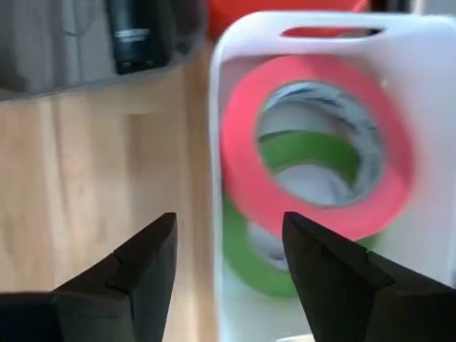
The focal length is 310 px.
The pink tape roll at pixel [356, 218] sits 0.115 m from the gripper's fingertips.
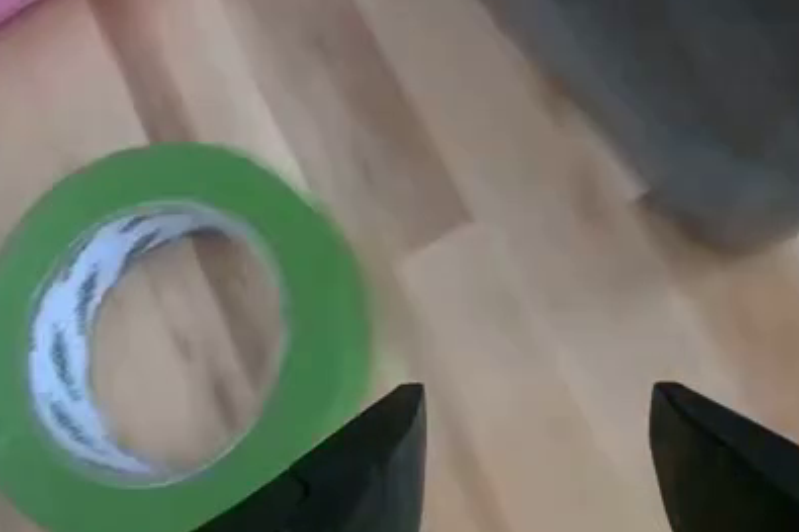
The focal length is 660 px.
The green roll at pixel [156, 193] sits 0.152 m from the gripper's fingertips.
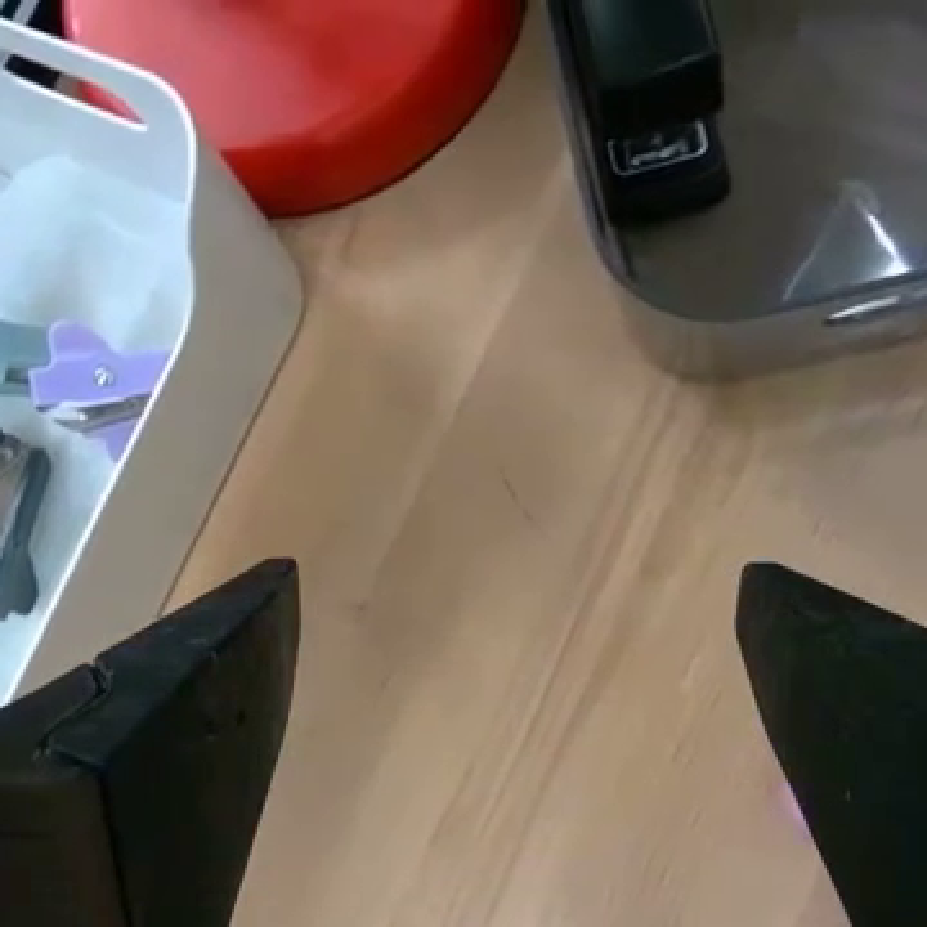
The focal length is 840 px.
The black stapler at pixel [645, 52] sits 0.149 m from the gripper's fingertips.
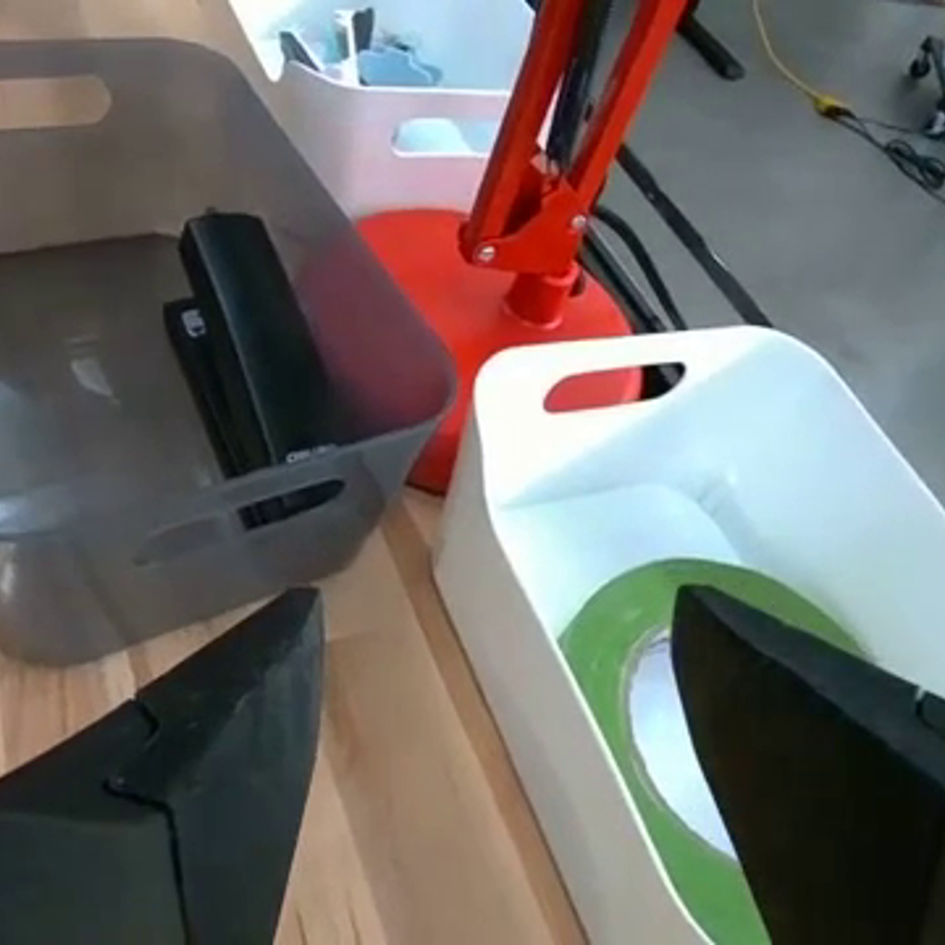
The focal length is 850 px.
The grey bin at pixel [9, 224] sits 0.300 m from the gripper's fingertips.
